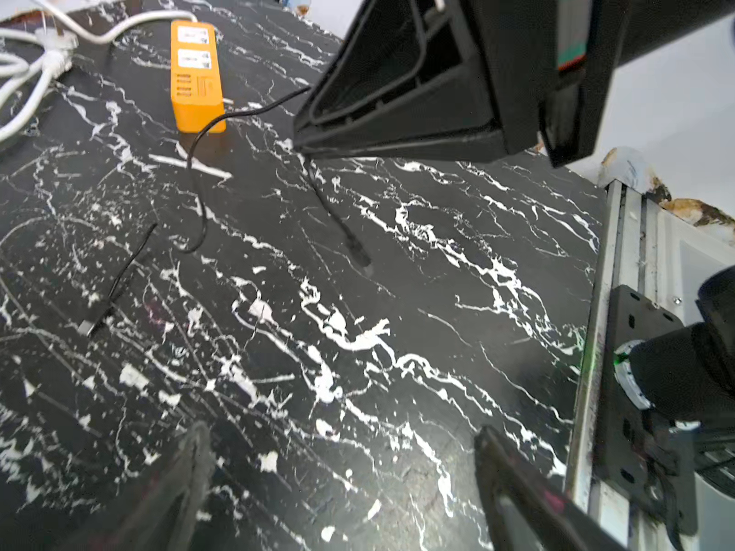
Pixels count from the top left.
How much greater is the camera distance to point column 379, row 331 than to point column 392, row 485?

Seen from the camera, point column 379, row 331 lies further off than point column 392, row 485 by about 50 millimetres.

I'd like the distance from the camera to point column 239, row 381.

Point column 239, row 381 sits 210 millimetres from the camera.

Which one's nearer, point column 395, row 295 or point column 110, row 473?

Of point column 395, row 295 and point column 110, row 473, the one in front from the camera's view is point column 110, row 473.

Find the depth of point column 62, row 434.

Looking through the camera, point column 62, row 434 is about 169 millimetres away.

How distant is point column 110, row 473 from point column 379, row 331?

Measured point to point, point column 379, row 331 and point column 110, row 473 are 191 millimetres apart.

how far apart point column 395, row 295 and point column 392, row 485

From point column 395, row 295 to point column 392, row 485 it is 133 millimetres.

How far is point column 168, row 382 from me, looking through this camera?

The distance between the lens and point column 168, row 382 is 197 millimetres.

